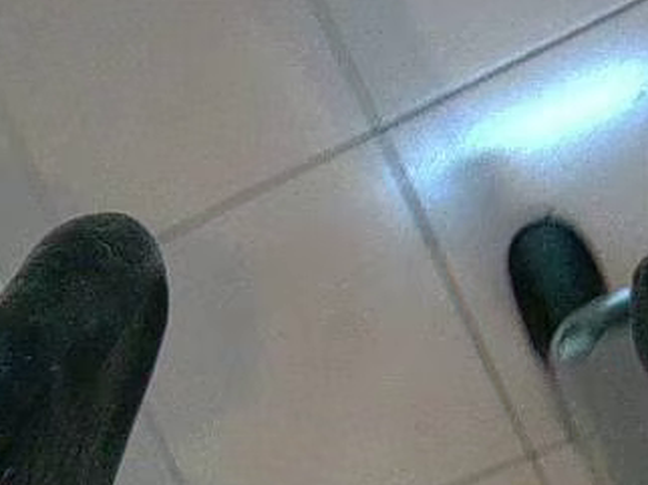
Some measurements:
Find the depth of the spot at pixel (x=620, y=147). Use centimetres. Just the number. 62
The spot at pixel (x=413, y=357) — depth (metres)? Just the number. 0.67
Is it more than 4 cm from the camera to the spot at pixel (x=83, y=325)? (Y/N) Y
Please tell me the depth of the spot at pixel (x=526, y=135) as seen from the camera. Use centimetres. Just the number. 63
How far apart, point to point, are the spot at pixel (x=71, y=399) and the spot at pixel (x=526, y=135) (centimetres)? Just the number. 60
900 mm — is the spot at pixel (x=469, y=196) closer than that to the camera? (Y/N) Y
